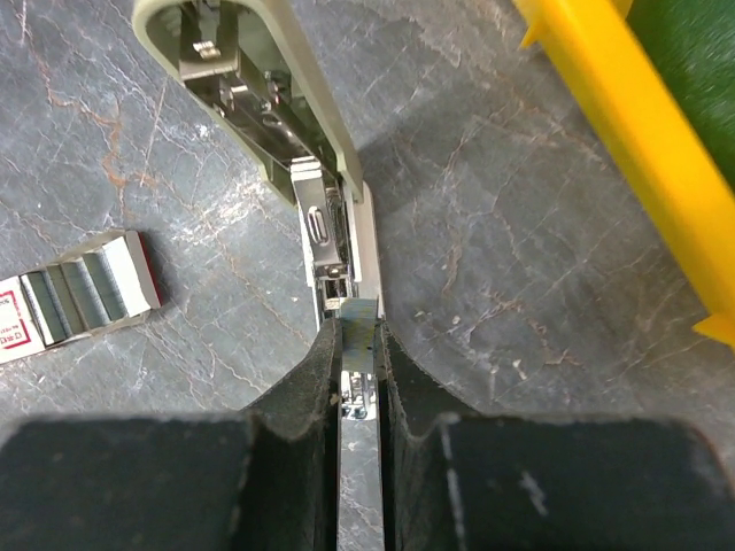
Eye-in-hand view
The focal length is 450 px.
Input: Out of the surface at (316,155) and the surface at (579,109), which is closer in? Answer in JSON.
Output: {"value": "surface at (316,155)"}
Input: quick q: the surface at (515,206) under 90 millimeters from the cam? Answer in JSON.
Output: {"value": false}
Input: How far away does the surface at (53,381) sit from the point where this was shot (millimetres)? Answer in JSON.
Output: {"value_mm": 231}
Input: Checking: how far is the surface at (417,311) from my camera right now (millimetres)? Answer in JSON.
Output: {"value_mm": 196}
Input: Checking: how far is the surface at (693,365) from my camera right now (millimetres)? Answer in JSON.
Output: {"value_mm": 180}
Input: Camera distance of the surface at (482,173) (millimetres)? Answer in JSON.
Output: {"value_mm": 185}
